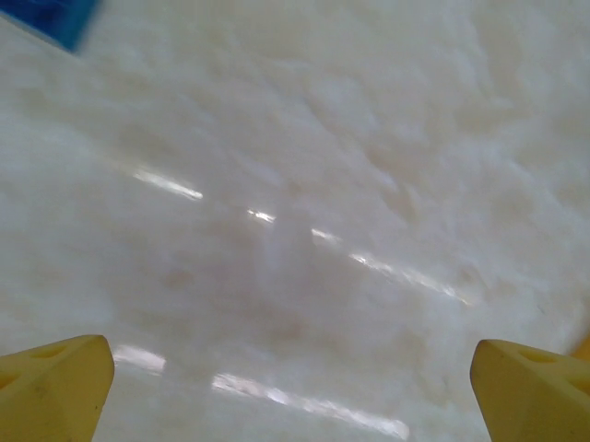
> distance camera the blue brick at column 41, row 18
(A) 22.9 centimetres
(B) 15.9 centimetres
B
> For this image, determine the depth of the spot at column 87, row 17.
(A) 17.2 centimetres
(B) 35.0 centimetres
A
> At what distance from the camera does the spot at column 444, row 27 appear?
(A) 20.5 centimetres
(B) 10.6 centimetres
A
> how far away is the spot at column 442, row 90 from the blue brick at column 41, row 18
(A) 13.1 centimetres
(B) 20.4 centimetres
B
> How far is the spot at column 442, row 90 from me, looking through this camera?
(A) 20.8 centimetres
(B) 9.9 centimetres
A
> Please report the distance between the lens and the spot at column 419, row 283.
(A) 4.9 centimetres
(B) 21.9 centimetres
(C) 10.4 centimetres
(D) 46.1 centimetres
B
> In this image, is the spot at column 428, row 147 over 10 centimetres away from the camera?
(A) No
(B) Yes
B
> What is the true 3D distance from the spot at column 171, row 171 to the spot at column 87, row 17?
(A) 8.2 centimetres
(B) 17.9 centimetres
A
